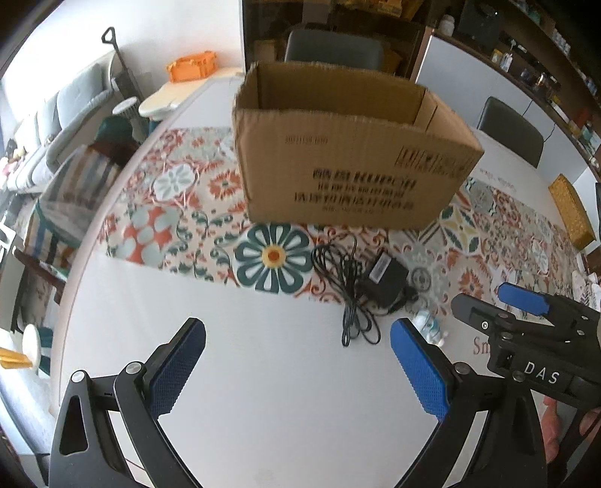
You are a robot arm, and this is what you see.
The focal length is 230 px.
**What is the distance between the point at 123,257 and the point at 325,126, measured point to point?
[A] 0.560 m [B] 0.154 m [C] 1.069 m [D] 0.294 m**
D

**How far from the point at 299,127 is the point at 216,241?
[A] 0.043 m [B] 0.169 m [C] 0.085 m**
B

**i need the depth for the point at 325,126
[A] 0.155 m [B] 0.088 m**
A

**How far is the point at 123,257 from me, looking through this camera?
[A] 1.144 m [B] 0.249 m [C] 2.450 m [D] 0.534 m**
B

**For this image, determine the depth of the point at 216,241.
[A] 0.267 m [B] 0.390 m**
A

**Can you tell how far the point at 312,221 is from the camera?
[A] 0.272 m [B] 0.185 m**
A

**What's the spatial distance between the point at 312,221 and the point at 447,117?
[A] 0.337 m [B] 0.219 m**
B

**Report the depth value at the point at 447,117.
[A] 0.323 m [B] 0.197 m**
B

